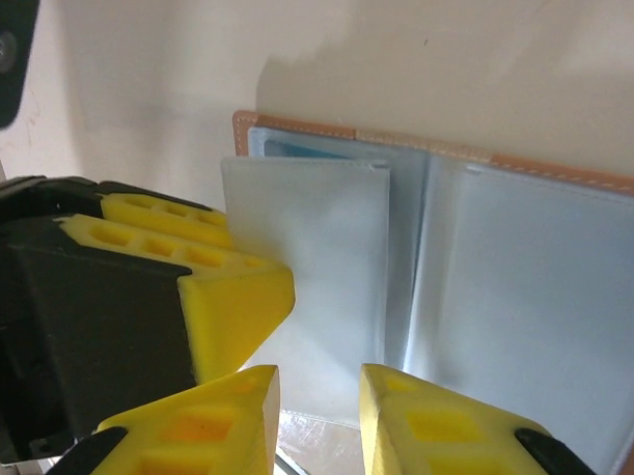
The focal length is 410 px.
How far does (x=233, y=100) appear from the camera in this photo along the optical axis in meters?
0.168

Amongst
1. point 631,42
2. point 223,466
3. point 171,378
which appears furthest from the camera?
point 171,378

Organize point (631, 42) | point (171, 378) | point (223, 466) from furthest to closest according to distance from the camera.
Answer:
point (171, 378), point (631, 42), point (223, 466)

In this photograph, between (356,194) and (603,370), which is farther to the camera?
(356,194)

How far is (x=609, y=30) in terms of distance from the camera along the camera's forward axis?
0.082m

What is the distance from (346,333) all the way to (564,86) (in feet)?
0.310

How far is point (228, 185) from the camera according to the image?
127mm

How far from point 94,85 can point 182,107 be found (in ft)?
0.334

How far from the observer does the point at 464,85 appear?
4.10 inches

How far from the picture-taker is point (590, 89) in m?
0.087

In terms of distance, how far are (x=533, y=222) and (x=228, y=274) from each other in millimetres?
75

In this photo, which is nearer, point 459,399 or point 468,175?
point 459,399

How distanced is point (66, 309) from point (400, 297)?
0.301 feet

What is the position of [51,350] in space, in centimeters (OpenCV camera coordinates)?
(-6.4, 2.7, 9.6)

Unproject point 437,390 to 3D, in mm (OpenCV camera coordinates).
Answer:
(23, 29, 77)

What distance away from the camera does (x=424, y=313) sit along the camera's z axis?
4.88 inches

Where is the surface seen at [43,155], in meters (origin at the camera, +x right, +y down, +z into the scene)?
(-0.256, -0.077, 0.376)

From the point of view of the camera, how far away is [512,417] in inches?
2.63

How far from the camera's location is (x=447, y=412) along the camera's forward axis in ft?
0.231

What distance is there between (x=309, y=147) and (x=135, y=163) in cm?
15.7

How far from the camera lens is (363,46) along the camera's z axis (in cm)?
12.0

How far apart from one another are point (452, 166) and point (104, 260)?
9.0 cm
